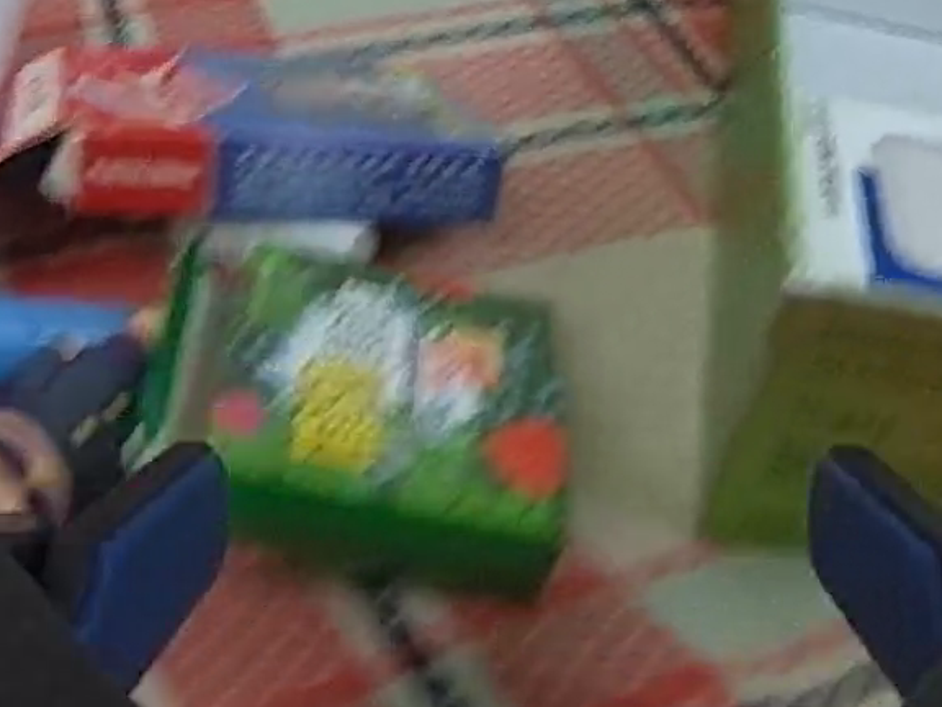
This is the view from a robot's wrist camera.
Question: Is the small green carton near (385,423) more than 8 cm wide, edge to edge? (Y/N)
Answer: N.

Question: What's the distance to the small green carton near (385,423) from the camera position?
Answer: Looks like 0.196 m.

